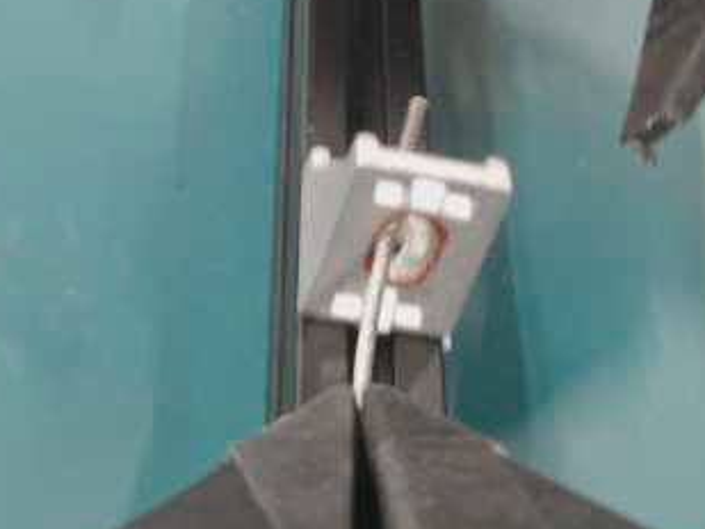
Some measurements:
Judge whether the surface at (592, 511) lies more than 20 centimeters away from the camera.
No
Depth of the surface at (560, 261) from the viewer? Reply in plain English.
Roughly 26.6 centimeters.
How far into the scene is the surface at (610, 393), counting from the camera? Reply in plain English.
That's 24.7 centimeters.
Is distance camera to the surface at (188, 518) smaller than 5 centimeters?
No
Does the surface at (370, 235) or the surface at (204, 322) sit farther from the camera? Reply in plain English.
The surface at (204, 322) is the farther one.
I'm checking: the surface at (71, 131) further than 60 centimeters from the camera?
No
